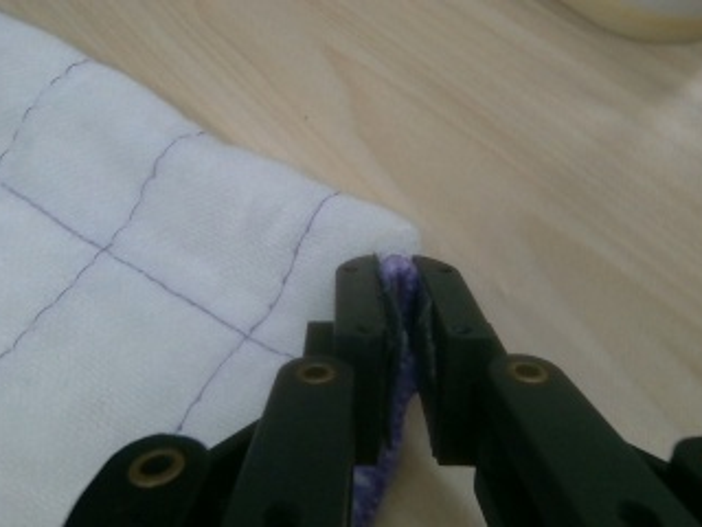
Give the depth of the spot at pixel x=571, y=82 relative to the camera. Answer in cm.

14.7 centimetres

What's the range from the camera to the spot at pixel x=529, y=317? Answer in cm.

12.0 centimetres

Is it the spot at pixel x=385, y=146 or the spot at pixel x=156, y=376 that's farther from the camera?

the spot at pixel x=385, y=146

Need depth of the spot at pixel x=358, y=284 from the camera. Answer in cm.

9.1 centimetres

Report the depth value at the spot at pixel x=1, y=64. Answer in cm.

16.3 centimetres

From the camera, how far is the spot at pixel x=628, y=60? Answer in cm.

14.9 centimetres

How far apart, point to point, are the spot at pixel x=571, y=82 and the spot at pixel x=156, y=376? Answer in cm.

14.7 centimetres

